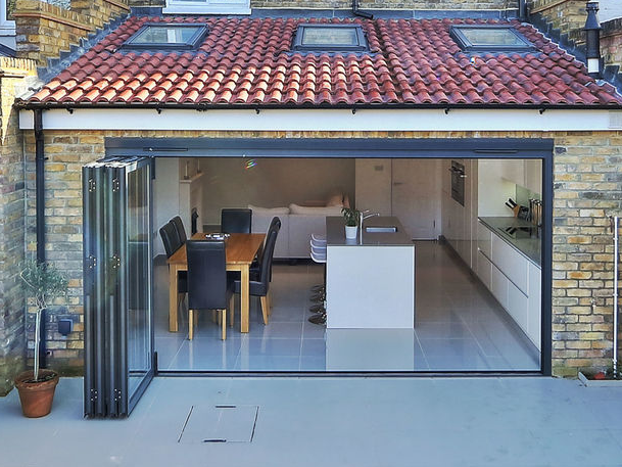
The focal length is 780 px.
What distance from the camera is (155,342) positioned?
913 centimetres

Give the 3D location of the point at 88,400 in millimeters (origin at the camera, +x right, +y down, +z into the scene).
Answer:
(-1855, 1392, 7188)

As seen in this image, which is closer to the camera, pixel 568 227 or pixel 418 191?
pixel 568 227

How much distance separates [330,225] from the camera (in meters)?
11.9

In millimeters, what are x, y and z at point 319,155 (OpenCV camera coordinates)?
(109, -788, 7779)

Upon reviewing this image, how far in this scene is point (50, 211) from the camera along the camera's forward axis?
8057 mm

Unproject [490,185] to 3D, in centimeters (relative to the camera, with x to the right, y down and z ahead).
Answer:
(279, -75, 1177)

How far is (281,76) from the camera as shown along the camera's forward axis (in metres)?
8.02

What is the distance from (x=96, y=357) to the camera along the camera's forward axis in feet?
23.3

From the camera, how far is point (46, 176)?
800cm

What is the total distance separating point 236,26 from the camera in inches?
400

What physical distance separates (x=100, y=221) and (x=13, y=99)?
167 centimetres

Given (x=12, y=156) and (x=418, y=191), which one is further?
(x=418, y=191)

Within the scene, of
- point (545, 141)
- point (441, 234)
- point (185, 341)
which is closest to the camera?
point (545, 141)

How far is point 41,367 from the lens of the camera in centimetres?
809

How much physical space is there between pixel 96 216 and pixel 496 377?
412cm

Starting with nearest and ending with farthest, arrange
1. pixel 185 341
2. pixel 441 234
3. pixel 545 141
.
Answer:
pixel 545 141 < pixel 185 341 < pixel 441 234

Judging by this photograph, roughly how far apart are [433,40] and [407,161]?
652cm

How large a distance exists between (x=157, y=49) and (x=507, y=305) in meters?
5.30

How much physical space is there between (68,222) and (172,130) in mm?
1393

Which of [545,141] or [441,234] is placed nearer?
[545,141]

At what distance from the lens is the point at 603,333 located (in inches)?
301

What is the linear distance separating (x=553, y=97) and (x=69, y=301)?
16.7 ft
